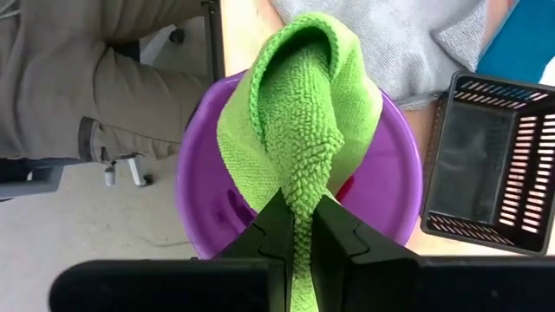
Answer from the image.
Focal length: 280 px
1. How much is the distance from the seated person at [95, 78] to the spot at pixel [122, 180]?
Estimated: 74.3 centimeters.
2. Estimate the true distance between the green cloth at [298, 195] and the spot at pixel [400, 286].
Somewhere around 4.5 centimeters.
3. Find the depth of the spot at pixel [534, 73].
I'd estimate 29.3 centimeters.
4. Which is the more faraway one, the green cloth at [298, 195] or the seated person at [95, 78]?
The seated person.
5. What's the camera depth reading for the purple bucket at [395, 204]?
The camera is 20.0 centimeters from the purple bucket at [395, 204].
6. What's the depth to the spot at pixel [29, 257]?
Roughly 123.7 centimeters.
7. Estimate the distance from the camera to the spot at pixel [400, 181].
The spot at pixel [400, 181] sits about 19.9 centimeters away.
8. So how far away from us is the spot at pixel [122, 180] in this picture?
I'd say 117.7 centimeters.
